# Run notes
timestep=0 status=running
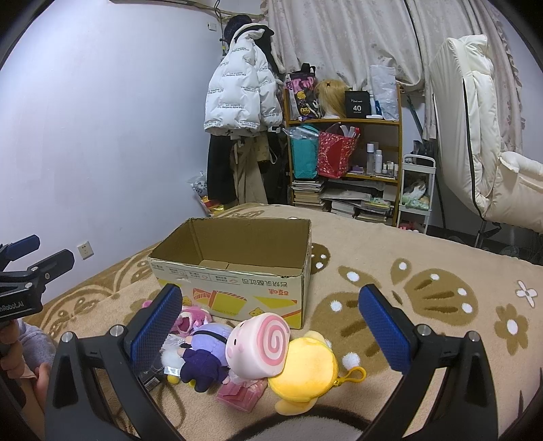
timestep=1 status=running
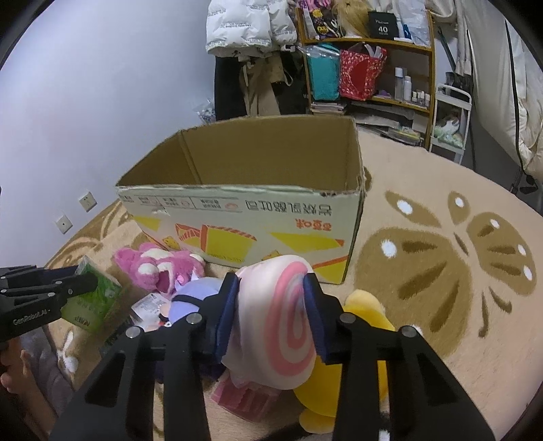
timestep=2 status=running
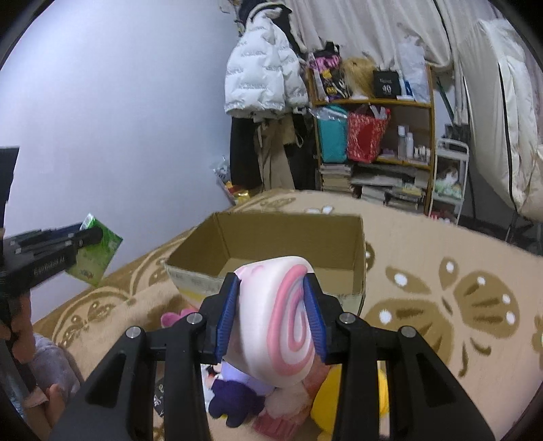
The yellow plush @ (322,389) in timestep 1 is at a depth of 10 centimetres.
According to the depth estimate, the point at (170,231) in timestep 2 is 124 centimetres from the camera.
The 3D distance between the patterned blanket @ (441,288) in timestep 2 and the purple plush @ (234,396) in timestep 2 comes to 34 centimetres.
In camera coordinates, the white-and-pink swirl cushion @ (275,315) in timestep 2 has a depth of 9 centimetres.
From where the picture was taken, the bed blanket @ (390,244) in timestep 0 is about 45 centimetres away.
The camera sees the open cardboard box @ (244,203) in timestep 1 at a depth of 14 centimetres.
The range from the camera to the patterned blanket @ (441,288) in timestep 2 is 25 centimetres.
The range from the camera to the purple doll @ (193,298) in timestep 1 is 14 centimetres.
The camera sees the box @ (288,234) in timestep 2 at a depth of 33 centimetres.
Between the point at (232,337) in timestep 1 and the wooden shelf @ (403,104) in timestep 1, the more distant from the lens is the wooden shelf @ (403,104) in timestep 1.
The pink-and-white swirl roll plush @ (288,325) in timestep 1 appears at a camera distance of 9 centimetres.
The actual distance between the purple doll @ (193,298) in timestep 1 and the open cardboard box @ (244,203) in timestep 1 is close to 8 centimetres.
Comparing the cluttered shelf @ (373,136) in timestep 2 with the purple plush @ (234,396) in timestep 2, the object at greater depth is the cluttered shelf.
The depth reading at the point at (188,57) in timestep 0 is 106 centimetres.
